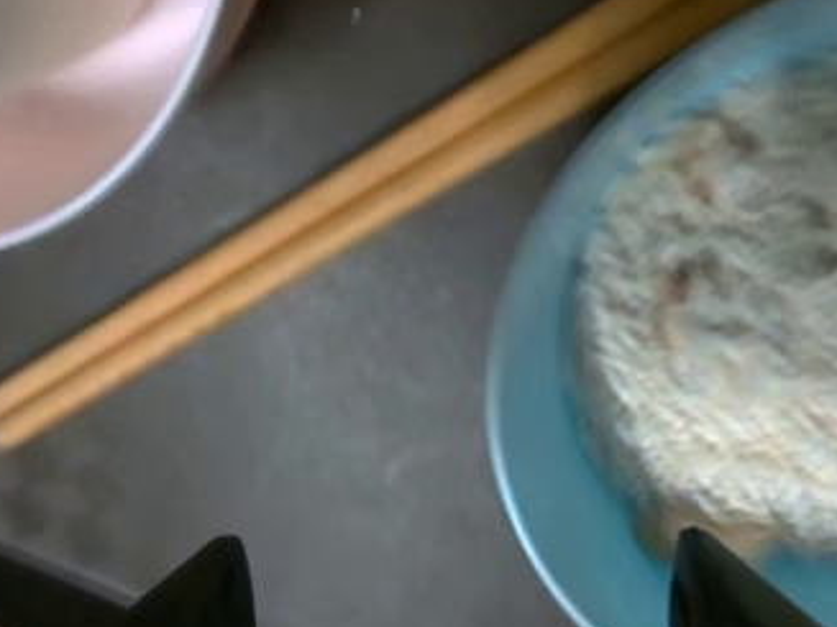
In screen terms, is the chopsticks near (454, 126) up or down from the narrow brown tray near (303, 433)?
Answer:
up
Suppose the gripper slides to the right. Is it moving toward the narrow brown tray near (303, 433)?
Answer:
no
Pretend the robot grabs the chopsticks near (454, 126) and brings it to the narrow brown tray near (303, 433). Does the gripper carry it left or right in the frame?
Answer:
left
